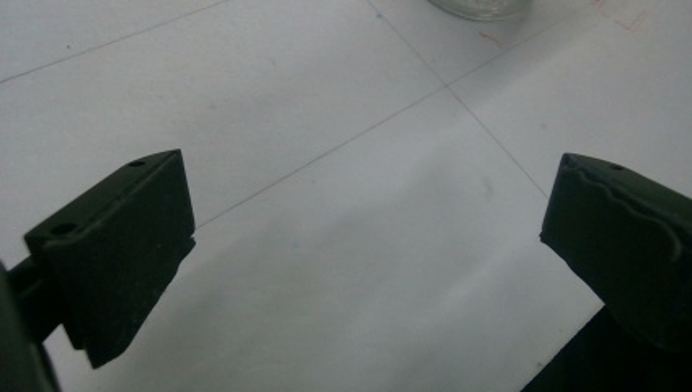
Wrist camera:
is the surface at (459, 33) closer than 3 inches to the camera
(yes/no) No.
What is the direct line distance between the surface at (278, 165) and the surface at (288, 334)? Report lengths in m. 0.060 meters.
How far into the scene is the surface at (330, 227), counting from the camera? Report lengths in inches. 5.0 inches.
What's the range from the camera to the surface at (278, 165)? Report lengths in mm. 135 millimeters.
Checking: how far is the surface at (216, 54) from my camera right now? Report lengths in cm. 15.1 centimeters.
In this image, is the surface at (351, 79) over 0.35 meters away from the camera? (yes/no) No.
